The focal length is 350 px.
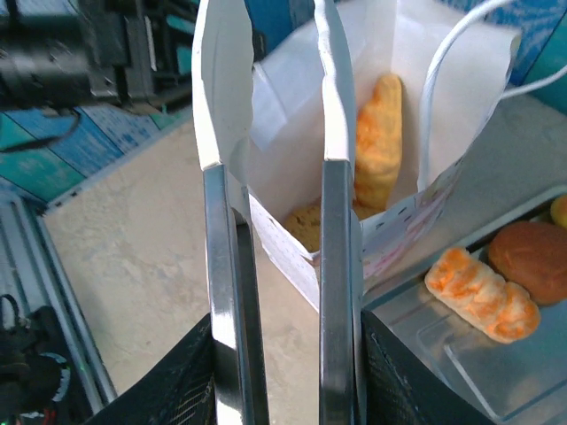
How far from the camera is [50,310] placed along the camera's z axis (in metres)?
0.478

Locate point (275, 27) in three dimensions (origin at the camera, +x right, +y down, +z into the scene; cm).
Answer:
(-1.6, -34.7, 65.6)

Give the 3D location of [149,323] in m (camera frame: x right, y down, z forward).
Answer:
(-0.175, 0.148, 0.451)

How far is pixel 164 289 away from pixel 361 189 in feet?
0.960

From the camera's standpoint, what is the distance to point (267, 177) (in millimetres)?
315

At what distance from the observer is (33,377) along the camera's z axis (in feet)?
1.236

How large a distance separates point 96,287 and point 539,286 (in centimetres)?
55.0

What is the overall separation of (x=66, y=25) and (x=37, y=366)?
379 mm

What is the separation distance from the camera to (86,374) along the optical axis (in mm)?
433

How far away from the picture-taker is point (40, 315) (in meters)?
0.473

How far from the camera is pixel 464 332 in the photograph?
388 mm

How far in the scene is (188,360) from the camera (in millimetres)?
67

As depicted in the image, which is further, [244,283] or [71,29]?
[71,29]

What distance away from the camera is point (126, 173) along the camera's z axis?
0.571 m

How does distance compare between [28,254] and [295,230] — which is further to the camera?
[28,254]

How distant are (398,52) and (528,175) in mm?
276

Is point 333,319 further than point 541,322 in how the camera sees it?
No
